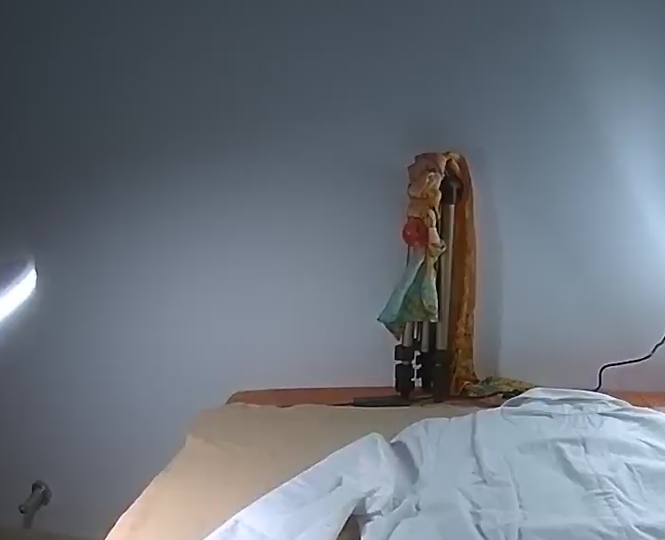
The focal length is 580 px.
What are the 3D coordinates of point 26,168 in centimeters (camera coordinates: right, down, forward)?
(-51.1, -19.8, 85.2)

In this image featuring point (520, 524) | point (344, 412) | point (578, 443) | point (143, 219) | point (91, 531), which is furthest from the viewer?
point (91, 531)

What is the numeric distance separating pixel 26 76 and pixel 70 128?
14.8 cm

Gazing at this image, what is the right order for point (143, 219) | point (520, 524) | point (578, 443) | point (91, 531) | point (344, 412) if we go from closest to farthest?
point (520, 524), point (578, 443), point (344, 412), point (143, 219), point (91, 531)

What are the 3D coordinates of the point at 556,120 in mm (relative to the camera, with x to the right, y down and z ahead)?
(281, -211, 700)

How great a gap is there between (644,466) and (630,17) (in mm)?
586

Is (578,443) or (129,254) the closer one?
(578,443)

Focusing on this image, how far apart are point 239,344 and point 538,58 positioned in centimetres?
57.3

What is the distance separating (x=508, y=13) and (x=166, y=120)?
484 mm

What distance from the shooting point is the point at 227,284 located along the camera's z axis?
32.20 inches

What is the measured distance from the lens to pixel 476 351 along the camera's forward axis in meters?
0.78

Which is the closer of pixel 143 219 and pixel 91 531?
pixel 143 219

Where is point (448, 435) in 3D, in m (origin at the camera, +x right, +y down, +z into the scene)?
(0.125, 0.180, 0.593)

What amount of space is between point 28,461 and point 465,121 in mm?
966

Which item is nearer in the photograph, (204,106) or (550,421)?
(550,421)

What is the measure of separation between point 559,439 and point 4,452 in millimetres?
1018

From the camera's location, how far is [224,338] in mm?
832

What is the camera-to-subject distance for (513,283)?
2.458 ft

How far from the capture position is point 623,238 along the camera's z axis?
0.71 meters

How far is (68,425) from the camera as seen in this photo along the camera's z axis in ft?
3.03

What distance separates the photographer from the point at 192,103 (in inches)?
30.83

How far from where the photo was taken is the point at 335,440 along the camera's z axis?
2.054ft

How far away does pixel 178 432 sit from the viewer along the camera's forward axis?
0.88m
